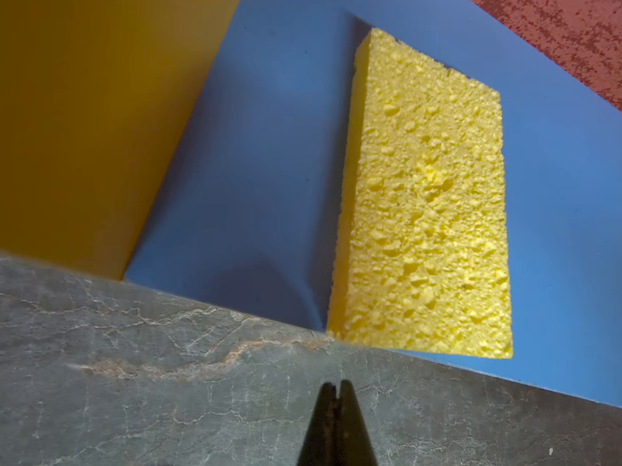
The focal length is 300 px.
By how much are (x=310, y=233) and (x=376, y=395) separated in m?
0.205

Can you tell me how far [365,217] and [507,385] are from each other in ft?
1.040

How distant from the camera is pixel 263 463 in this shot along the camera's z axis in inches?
8.99

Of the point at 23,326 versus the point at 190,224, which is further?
the point at 23,326

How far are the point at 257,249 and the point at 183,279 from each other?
0.98 inches

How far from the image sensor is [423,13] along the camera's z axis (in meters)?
0.161

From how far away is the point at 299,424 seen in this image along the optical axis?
0.240m

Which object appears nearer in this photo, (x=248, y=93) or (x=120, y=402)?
(x=248, y=93)

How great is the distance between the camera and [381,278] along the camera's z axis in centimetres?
10.4

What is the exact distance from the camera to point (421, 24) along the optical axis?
0.521 ft

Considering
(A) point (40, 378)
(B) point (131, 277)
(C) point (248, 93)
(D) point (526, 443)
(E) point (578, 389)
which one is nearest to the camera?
(B) point (131, 277)

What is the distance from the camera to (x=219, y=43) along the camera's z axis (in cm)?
12.1

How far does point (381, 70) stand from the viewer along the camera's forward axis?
4.83 inches

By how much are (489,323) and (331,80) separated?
11.7 cm

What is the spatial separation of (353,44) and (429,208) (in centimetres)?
8.4

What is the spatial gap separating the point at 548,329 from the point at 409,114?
0.123 meters

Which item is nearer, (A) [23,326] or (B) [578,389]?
(B) [578,389]

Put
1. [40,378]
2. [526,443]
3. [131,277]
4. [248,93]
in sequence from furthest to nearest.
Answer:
[526,443] → [40,378] → [248,93] → [131,277]

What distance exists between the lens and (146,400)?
0.707 ft

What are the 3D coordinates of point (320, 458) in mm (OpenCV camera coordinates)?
(2, 47, 68)

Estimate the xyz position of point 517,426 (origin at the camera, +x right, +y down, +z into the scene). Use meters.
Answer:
(0.217, 0.190, 0.302)

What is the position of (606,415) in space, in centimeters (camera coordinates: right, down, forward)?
(36.3, 21.0, 34.4)

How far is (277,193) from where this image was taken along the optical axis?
0.116m
